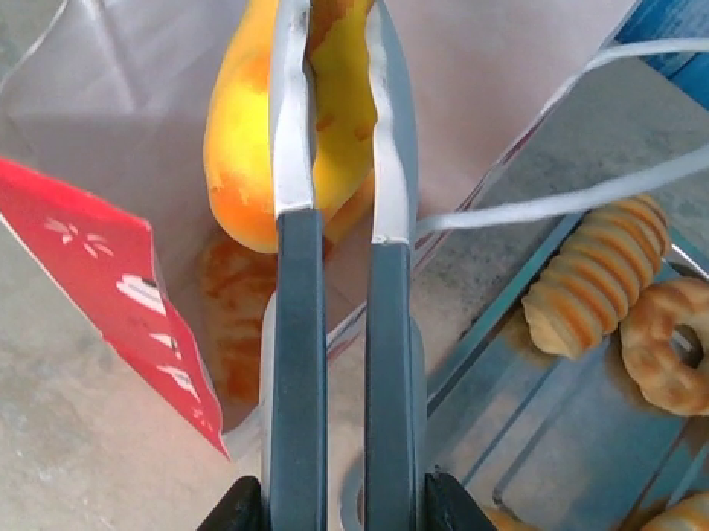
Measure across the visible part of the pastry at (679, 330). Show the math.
Real span ~ 10.1 cm
Edge pixels: (664, 281), (706, 413)
Span in the image = sqrt((706 - 664)**2 + (413 - 281)**2) = 139 px
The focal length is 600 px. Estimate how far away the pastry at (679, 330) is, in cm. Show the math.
Distance = focal length * real span / span in the image = 600 * 10.1 / 139 = 43.6 cm
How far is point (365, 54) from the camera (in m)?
0.140
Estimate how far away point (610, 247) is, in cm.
43.0
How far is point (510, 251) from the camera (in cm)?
46.3
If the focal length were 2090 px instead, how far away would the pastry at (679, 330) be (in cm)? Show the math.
Distance = focal length * real span / span in the image = 2090 * 10.1 / 139 = 151.9 cm
